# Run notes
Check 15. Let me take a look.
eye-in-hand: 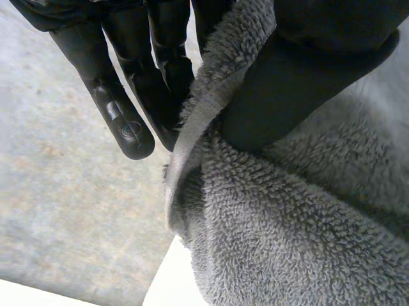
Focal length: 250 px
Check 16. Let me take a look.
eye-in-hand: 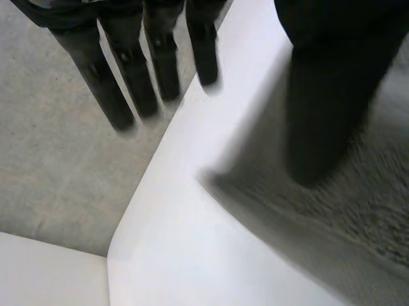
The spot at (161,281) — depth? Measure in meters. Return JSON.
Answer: {"estimate_m": 0.286}
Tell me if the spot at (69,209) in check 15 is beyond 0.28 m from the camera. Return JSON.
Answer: {"estimate": true}
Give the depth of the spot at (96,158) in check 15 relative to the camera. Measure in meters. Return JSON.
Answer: {"estimate_m": 0.660}
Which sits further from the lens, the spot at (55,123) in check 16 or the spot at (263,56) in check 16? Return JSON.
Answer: {"estimate": "spot at (55,123) in check 16"}
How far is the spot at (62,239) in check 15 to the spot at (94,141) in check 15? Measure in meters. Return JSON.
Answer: {"estimate_m": 0.266}
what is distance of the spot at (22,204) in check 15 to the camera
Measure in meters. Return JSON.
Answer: {"estimate_m": 0.605}
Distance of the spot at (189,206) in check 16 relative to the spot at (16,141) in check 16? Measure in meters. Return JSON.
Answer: {"estimate_m": 0.352}
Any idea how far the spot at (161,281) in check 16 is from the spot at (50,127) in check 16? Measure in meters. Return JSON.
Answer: {"estimate_m": 0.352}
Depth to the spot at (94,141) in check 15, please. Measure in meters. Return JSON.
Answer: {"estimate_m": 0.656}
